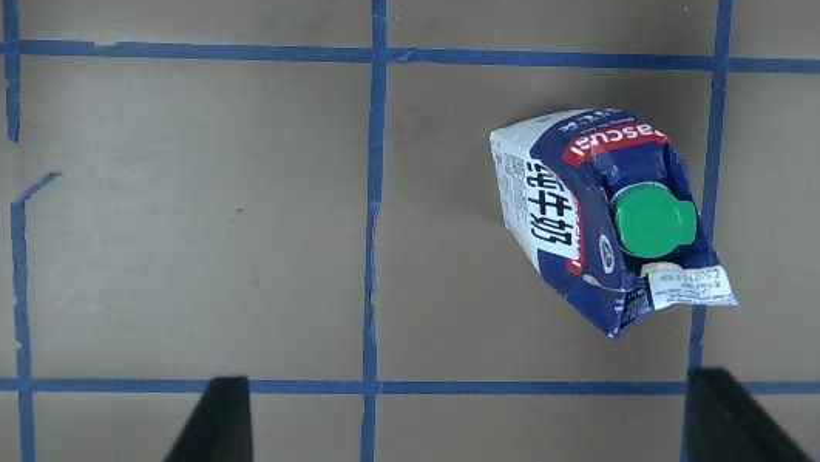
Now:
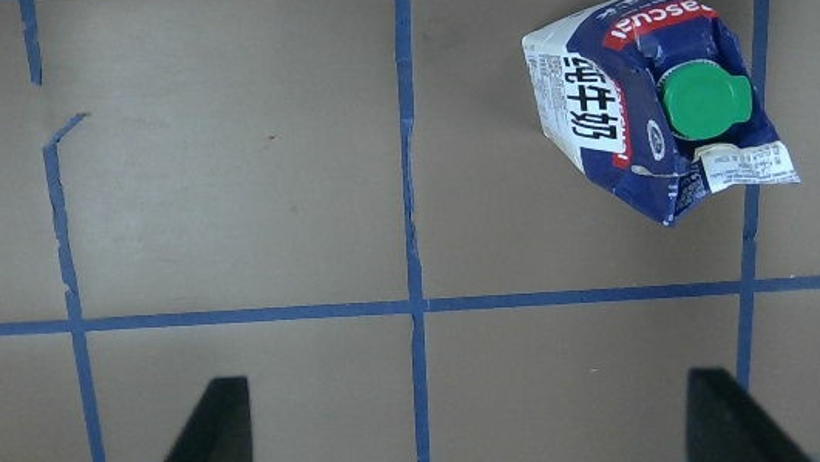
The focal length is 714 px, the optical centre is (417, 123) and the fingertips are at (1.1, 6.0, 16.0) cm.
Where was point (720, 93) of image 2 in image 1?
[667, 217]
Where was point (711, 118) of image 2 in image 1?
[657, 239]
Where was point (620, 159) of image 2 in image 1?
[573, 266]
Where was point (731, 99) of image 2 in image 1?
[676, 223]
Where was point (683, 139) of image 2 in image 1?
[631, 255]
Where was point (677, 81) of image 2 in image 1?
[628, 201]
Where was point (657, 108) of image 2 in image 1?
[608, 225]
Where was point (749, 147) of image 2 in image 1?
[692, 268]
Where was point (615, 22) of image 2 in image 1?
[575, 138]
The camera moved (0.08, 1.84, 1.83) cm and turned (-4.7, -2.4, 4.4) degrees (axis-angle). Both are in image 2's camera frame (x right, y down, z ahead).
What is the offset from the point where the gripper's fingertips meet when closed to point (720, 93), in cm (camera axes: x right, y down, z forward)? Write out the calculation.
In image 1: (667, 217)
Lens distortion: small
Without the rotation = (667, 217) rotated by (4.7, 2.4, -4.4) degrees = (704, 138)
Disparity in y = 138 - 93 = 45 px
Pixels from centre = 138 - 123 = 15 px
Depth = (focal length * move down - pixels from centre * move ahead) / disparity = (714 * 1.84 - 15 * 1.83) / 45 = (1313.76 - 27.45) / 45 = 1286.31 / 45 = 28.6 cm
Right of the camera = (x - centre x) * depth / focal length = (720 - 417) * 28.6 / 714 = 12.1 cm
Down from the camera = (y - centre y) * depth / focal length = (93 - 123) * 28.6 / 714 = -1.2 cm
From the fingertips = (right, down, depth) - fingertips = (12.1, -1.2, 28.6) - (1.1, 6.0, 16.0) = (11.0, -7.2, 12.6) cm
If I closed now, would that point be between the fingertips? no
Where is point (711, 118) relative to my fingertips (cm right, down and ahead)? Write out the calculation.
In image 1: (657, 239)
Lens distortion: small
Without the rotation = (657, 239) rotated by (4.7, 2.4, -4.4) degrees = (695, 161)
Disparity in y = 161 - 118 = 43 px
Pixels from centre = 161 - 123 = 38 px
Depth = (focal length * move down - pixels from centre * move ahead) / disparity = (714 * 1.84 - 38 * 1.83) / 43 = (1313.76 - 69.54) / 43 = 1244.22 / 43 = 28.9 cm
Right of the camera = (x - centre x) * depth / focal length = (711 - 417) * 28.9 / 714 = 11.9 cm
Down from the camera = (y - centre y) * depth / focal length = (118 - 123) * 28.9 / 714 = -0.2 cm
From the fingertips = (right, down, depth) - fingertips = (11.9, -0.2, 28.9) - (1.1, 6.0, 16.0) = (10.8, -6.2, 12.9) cm
If I closed now, would that point be between the fingertips? no
